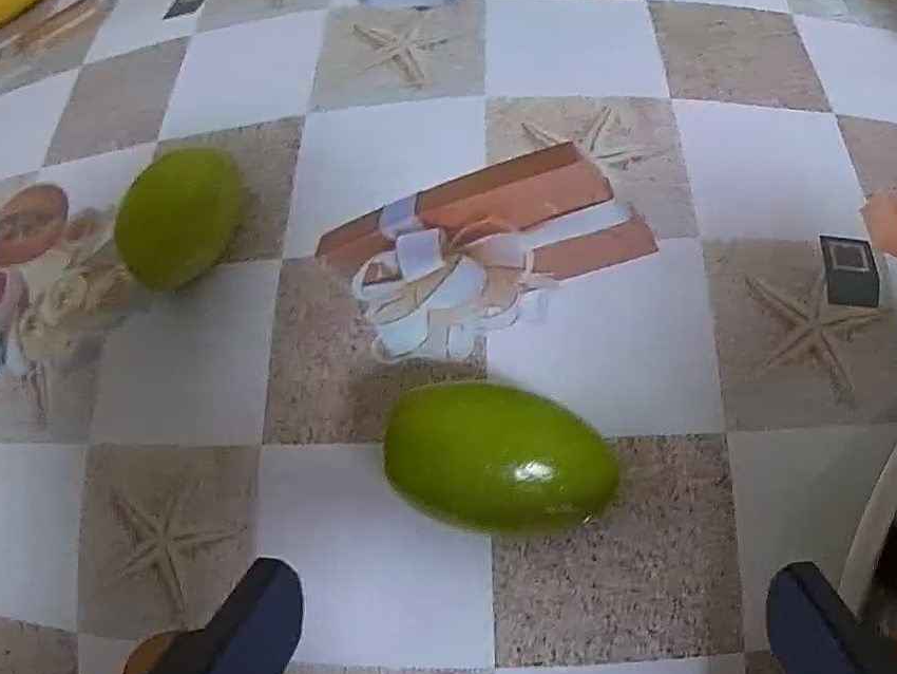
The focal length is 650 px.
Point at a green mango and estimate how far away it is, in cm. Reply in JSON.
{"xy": [502, 472], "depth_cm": 14.3}
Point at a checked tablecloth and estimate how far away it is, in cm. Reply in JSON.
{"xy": [413, 190], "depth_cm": 20.3}
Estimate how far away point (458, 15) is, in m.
0.23
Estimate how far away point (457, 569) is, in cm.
16.6
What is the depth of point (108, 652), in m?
0.16
